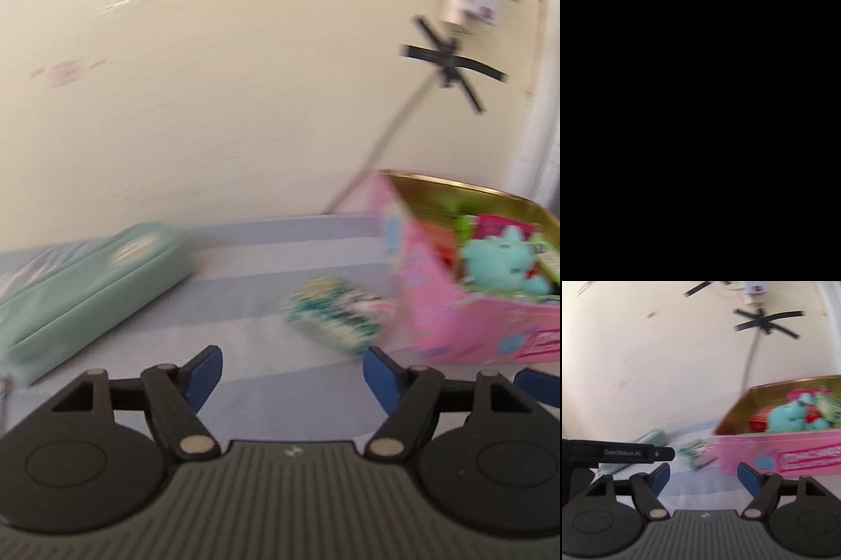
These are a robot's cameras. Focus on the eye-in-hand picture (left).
- the point at (301, 427)/the small patterned pack at (336, 317) farther from lens: the small patterned pack at (336, 317)
- deeper object, the point at (540, 126) vs the long mint pouch at (84, 298): the point at (540, 126)
- nearer of the point at (508, 328) and the point at (134, 93): the point at (508, 328)
- the point at (217, 311) camera range: 266 mm
- the tin at (510, 327) depth estimate: 207 mm
- the point at (89, 323) camera distance: 217 mm
- estimated depth of the point at (250, 90): 325 mm
